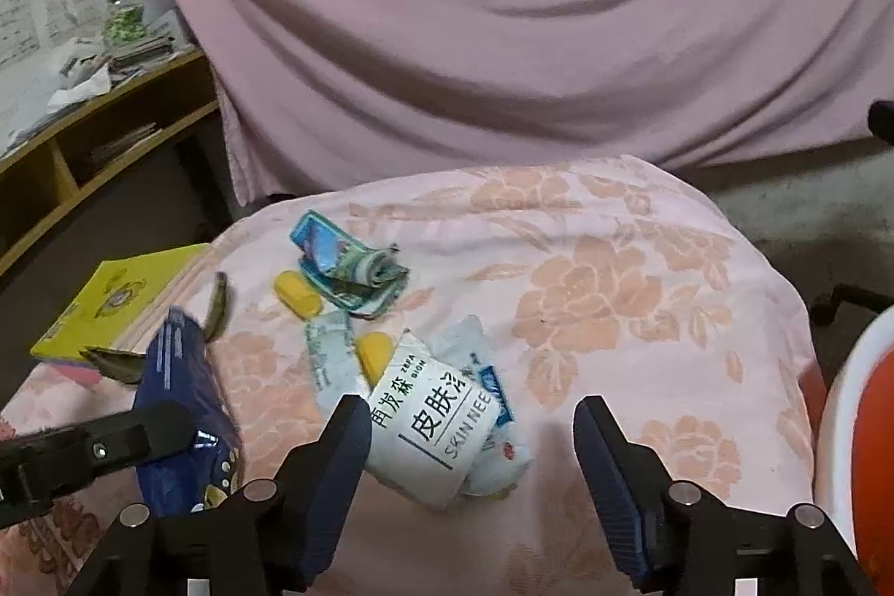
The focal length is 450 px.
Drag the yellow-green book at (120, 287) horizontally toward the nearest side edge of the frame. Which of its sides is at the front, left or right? left
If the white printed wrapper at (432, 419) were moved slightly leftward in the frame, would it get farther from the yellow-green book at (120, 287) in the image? no
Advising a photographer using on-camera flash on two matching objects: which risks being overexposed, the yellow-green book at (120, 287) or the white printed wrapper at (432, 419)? the white printed wrapper
